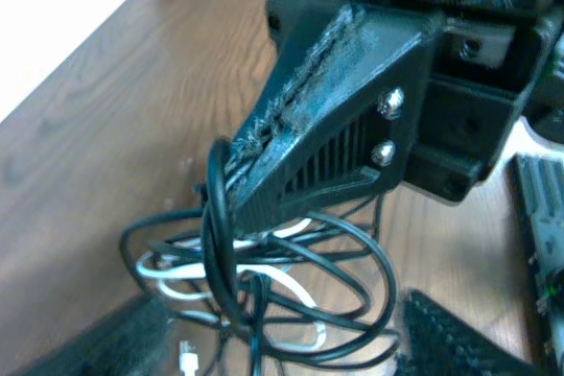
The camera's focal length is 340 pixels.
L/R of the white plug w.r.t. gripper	left
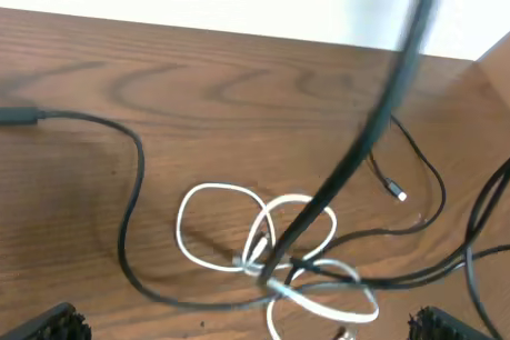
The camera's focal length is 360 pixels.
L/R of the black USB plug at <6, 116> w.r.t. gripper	left
